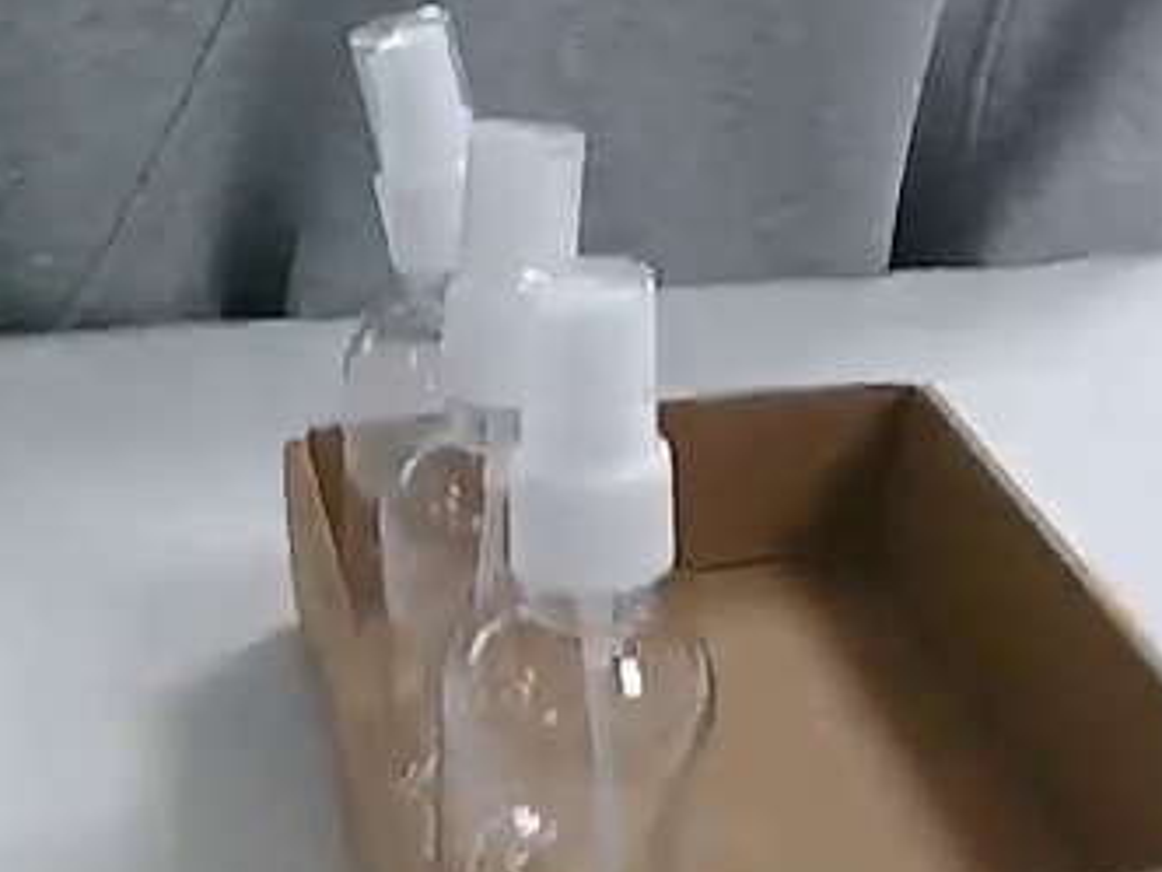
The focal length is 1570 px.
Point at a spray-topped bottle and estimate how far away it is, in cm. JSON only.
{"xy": [407, 54], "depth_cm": 26.7}
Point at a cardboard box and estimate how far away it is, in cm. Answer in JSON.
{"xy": [974, 831], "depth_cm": 33.6}
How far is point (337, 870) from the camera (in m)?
0.322
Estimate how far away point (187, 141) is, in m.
0.456
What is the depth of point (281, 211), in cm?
47.6
